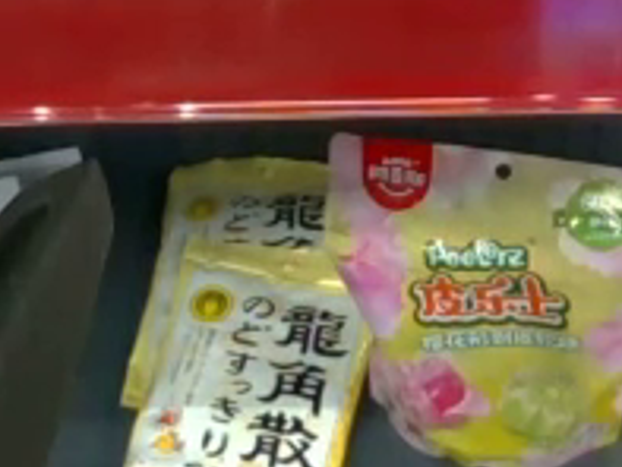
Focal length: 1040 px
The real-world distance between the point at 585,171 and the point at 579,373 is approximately twelve centimetres.
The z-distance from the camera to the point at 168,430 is sixty-two centimetres.
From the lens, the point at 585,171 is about fifty-one centimetres away.
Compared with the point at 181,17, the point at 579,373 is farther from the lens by twenty-eight centimetres.
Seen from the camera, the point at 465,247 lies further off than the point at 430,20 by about twenty-five centimetres.
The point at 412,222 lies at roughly fifty-one centimetres from the camera.
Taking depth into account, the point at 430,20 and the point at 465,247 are twenty-six centimetres apart.
